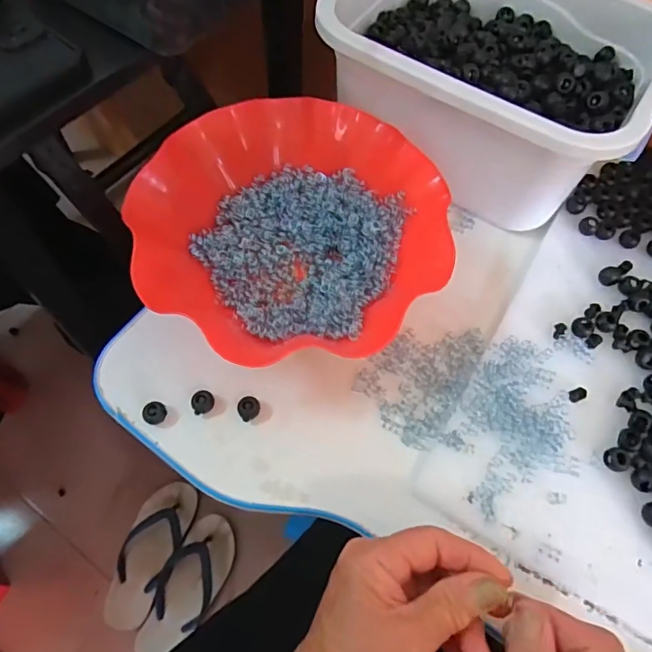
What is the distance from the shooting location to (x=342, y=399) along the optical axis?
364 millimetres

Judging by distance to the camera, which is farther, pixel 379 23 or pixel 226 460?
pixel 379 23

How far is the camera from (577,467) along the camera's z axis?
1.109 ft

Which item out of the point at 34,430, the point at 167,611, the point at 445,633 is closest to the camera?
the point at 445,633

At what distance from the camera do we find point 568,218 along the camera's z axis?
428mm

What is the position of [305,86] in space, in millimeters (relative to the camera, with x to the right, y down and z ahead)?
(-24, -287, 607)

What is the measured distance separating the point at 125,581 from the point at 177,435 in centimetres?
66.6

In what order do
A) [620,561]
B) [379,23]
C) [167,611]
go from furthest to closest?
[167,611] → [379,23] → [620,561]

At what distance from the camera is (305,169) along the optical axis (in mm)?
427

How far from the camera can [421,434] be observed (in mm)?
353

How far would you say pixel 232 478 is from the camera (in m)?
0.338

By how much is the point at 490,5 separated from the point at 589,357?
0.323m

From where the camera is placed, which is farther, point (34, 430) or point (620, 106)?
point (34, 430)

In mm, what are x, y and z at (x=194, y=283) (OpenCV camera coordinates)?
(-98, -32, 377)

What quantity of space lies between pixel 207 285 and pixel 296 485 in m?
0.163

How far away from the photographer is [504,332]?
0.385 m

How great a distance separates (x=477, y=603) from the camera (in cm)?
26.3

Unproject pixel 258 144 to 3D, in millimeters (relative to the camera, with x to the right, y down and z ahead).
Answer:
(-56, -149, 417)

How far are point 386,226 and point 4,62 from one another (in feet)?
0.953

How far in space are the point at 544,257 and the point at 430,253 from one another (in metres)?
0.117

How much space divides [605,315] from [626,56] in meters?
0.219

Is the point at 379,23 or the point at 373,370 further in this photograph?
the point at 379,23

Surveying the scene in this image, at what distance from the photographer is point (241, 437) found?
1.149ft
